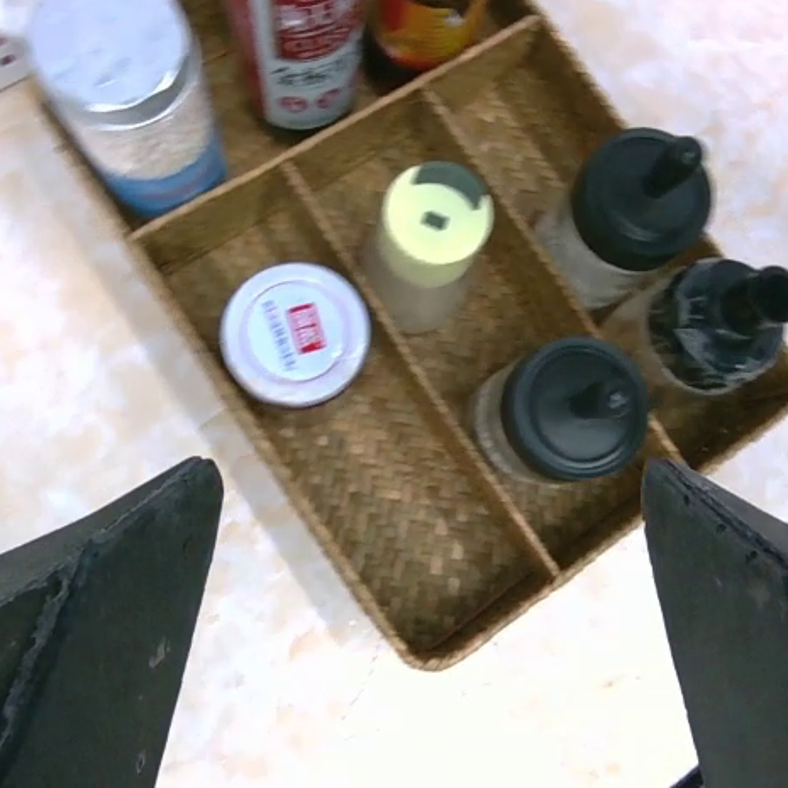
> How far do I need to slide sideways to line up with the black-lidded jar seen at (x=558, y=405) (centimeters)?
5.3 centimeters to the right.
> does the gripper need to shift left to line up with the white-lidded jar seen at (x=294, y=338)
Yes.
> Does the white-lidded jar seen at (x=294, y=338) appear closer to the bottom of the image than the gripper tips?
No.
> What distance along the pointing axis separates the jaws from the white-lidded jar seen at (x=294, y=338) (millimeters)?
134 millimeters.
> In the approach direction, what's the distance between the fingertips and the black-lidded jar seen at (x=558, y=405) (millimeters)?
108 millimeters.
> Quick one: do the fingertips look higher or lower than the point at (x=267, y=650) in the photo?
Higher.
